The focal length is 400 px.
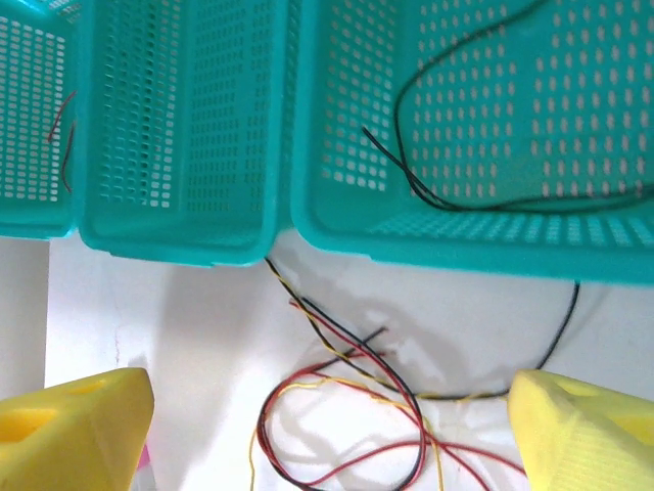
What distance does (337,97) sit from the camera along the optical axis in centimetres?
28.8

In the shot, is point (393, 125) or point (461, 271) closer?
point (461, 271)

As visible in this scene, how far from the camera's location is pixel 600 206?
26.6 cm

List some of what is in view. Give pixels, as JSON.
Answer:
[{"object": "black cable", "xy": [437, 201]}]

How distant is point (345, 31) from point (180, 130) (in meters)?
0.266

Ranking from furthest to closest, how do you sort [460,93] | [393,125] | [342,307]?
[342,307] > [393,125] > [460,93]

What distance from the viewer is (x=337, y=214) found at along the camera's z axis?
0.931ft

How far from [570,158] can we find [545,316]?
11.4 cm

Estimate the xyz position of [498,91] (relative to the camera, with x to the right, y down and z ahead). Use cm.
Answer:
(13.3, -11.8, 30.5)

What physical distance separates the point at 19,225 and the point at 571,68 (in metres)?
0.600

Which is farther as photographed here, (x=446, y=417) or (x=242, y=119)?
(x=242, y=119)

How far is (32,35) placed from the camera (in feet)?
1.904

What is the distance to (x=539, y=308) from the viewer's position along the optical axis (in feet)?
0.955

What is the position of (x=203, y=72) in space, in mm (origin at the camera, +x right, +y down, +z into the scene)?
(-141, -202, 466)

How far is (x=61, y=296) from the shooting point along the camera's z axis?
2.082 feet

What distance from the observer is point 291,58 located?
0.284 m

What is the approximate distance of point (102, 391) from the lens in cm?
7.8

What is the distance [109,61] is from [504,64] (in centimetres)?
38.8
